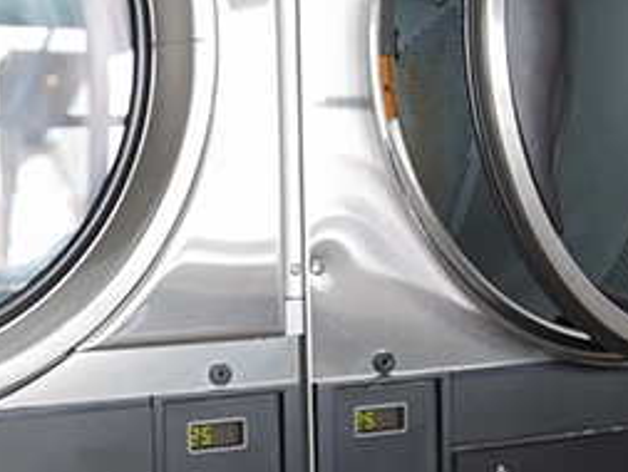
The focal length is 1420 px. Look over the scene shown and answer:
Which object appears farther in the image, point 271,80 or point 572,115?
point 572,115

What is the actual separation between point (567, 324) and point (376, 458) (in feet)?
1.03

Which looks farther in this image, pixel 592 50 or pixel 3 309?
pixel 592 50

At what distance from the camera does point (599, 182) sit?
199 centimetres

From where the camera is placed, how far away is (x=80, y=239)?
61.3 inches

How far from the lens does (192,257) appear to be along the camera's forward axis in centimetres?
155

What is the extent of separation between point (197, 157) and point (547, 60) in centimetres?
41

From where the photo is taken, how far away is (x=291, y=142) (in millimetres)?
1616

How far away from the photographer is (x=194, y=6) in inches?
60.8

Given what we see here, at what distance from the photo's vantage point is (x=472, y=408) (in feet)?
5.74

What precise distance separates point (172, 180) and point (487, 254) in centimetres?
53

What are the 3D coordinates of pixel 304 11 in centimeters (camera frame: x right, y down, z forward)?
(-1, -25, 162)

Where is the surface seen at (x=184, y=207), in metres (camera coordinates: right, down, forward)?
(-0.14, -0.03, 1.54)

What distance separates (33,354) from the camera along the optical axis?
1.43 metres

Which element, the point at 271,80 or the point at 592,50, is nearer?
the point at 271,80

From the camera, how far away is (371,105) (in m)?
1.66

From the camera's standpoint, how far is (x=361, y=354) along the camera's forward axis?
1.66 metres

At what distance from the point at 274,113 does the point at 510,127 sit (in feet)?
0.84

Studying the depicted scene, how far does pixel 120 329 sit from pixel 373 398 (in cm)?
34

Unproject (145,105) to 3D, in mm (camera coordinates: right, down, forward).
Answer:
(-188, -144, 1583)

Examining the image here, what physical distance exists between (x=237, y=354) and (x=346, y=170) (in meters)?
0.25
